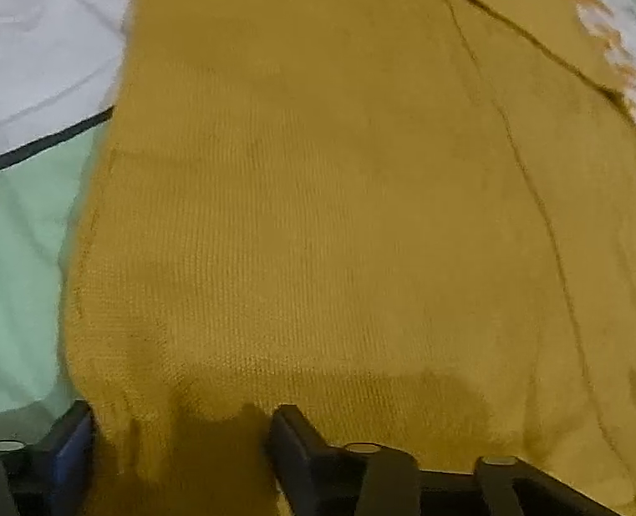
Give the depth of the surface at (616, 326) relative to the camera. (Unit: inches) 10.5 in
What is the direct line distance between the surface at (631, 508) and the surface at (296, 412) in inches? 6.0 in
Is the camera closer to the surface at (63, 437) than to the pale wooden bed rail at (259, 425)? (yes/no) Not in this picture
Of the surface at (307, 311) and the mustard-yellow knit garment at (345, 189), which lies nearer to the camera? The surface at (307, 311)
